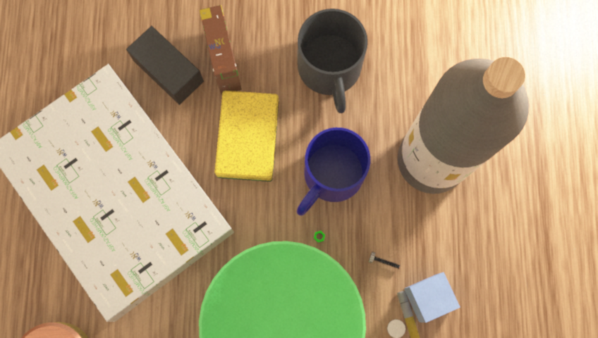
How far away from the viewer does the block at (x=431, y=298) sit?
~78.5 cm
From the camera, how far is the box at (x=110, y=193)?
~81.1 cm
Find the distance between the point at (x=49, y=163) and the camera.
~81.9 cm
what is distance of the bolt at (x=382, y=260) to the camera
~82.7 cm
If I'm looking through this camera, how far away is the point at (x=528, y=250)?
~83.9 cm
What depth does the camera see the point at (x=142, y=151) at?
~82.2 cm
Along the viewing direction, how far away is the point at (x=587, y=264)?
~83.6 cm
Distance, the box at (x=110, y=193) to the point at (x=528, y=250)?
~50.6 cm
